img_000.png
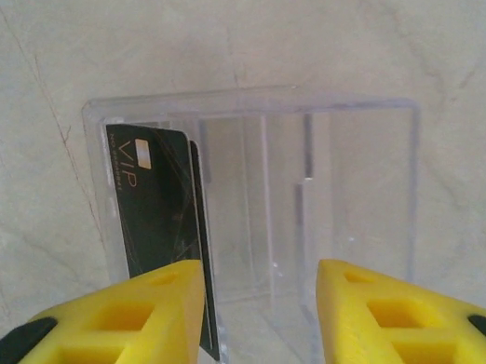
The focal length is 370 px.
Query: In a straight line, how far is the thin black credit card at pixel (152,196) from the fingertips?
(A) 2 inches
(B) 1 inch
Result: (A) 2 inches
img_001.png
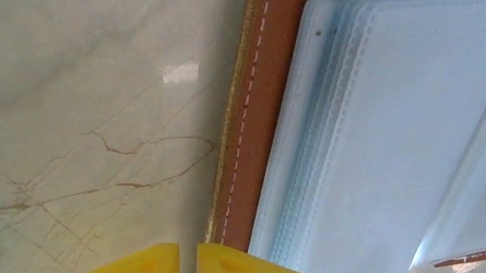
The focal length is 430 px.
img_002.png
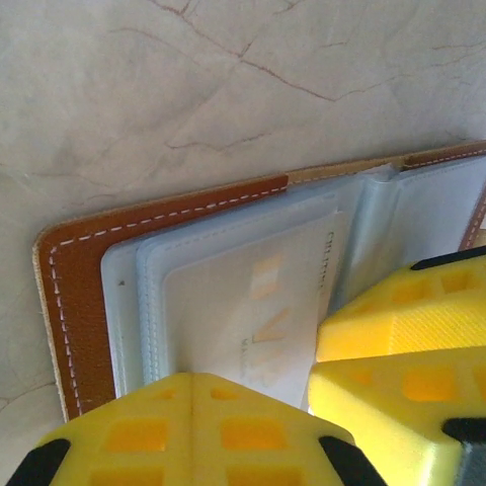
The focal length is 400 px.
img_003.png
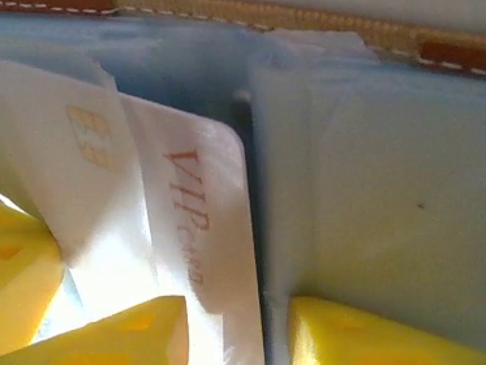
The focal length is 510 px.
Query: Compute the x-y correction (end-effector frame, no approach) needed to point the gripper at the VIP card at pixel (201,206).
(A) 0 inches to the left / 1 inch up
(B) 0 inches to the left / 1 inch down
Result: (A) 0 inches to the left / 1 inch up
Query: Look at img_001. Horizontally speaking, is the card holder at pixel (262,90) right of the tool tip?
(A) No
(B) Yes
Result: (B) Yes
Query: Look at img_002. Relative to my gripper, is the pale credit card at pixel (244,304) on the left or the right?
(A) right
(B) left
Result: (A) right
